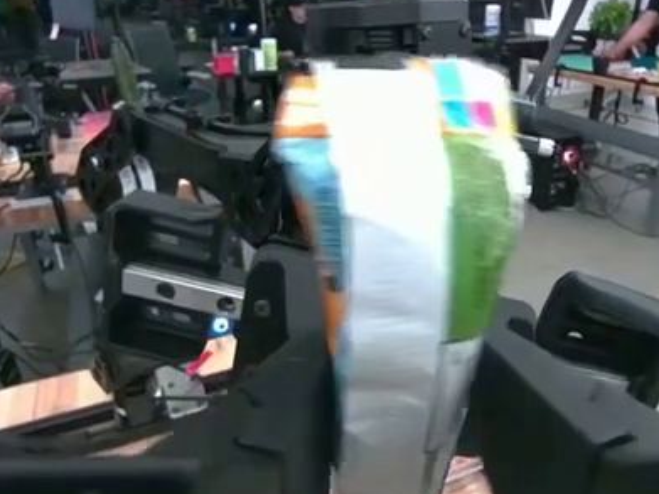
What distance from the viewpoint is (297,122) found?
0.070m

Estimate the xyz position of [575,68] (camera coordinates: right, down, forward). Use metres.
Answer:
(1.595, -1.157, 3.456)

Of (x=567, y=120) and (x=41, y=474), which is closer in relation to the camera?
(x=41, y=474)

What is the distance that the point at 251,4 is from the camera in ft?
15.595

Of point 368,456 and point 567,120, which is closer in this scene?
point 368,456

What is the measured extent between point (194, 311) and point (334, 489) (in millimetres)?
113

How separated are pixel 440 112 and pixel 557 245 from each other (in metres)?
3.300

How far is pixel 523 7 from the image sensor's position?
4183mm

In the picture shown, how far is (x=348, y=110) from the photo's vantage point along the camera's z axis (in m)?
0.069

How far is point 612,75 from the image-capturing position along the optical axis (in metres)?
3.128

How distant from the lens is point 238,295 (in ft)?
0.594

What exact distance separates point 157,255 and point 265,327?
4.9 cm

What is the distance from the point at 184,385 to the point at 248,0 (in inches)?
182.28

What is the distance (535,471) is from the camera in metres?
0.073

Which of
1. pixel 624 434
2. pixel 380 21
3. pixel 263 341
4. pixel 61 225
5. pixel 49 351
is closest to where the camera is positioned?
pixel 624 434

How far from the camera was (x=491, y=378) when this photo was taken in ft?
0.282

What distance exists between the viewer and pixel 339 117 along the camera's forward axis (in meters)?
0.069

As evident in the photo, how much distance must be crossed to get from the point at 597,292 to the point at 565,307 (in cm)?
1.2

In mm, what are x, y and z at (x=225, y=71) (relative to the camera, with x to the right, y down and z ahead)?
(-798, -1351, 4271)

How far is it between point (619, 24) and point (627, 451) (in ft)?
14.051

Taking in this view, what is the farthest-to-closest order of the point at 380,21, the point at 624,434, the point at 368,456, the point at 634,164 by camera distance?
the point at 634,164 → the point at 380,21 → the point at 368,456 → the point at 624,434

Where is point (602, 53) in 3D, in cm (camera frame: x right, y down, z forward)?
(178.7, -126.8, 347.6)

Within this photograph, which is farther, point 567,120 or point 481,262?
point 567,120
